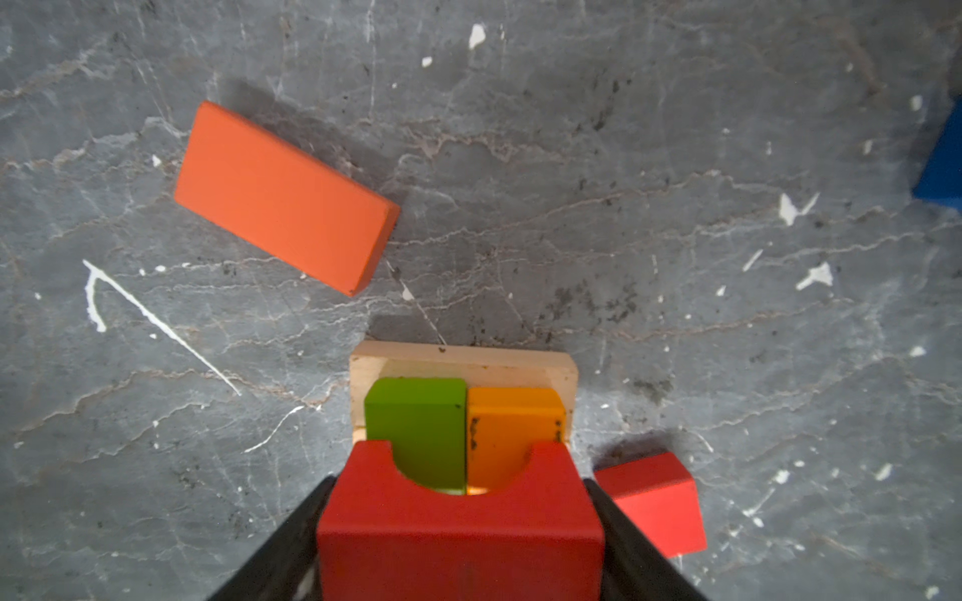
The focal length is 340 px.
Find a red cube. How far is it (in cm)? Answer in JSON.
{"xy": [655, 499], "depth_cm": 11.7}
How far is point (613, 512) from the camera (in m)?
0.070
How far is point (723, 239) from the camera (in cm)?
11.1
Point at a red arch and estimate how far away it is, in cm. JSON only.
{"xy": [458, 531], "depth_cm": 6.8}
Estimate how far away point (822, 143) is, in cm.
10.4
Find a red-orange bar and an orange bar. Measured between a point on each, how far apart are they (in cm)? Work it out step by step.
Red-orange bar: pixel (283, 197), depth ≈ 10.0 cm
Orange bar: pixel (513, 421), depth ≈ 9.7 cm
Difference in the image plane ≈ 9.1 cm
Depth difference = 10.0 − 9.7 = 0.3 cm
Straight-line distance = √(difference in the image plane² + depth difference²) = √(9.1² + 0.3²) = 9.1 cm
